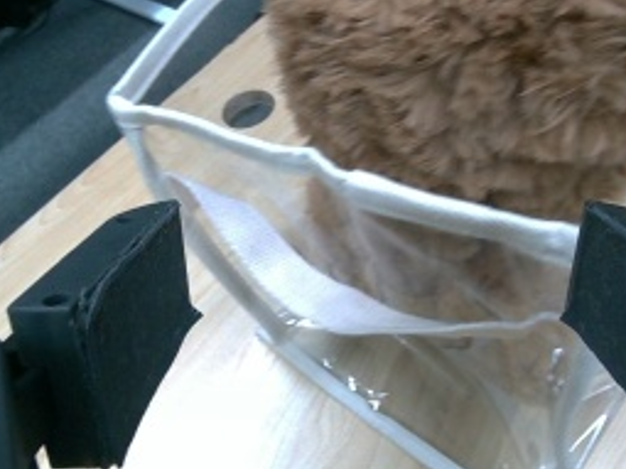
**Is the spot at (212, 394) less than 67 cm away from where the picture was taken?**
Yep

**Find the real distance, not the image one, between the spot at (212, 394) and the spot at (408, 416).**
12.5 cm

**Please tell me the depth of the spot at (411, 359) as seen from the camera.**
32.2 cm

